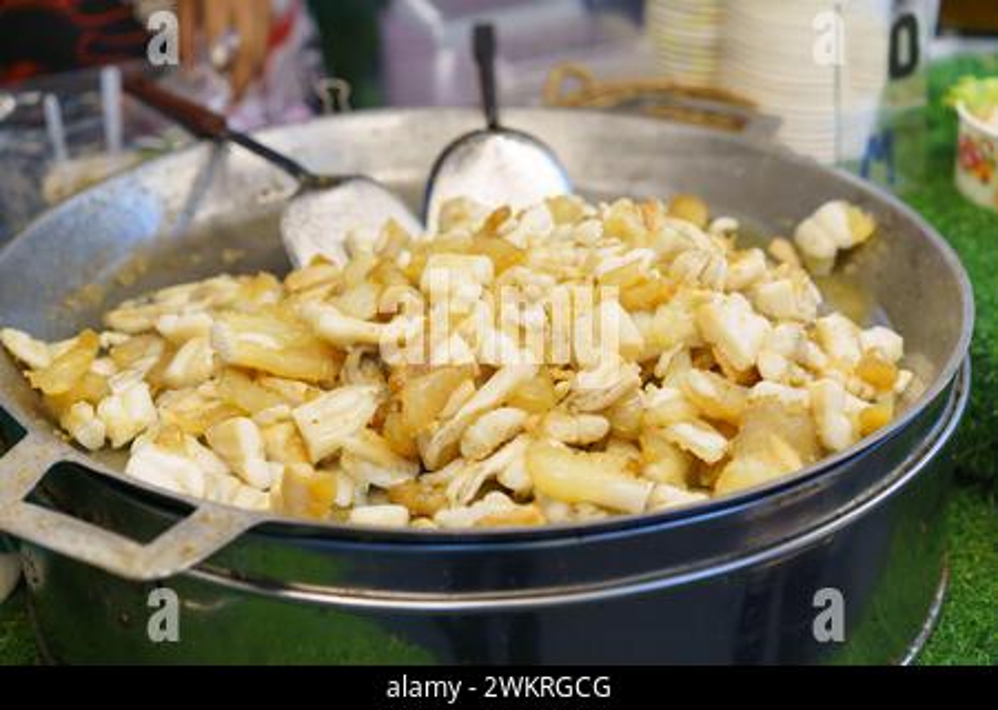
1. please estimate depth for the utensil handle @ (207, 123)
Report lengths in metres.
About 1.59 meters
2. To pick up the utensil handle @ (207, 123), how wide is it across (metres)?
About 0.02 meters
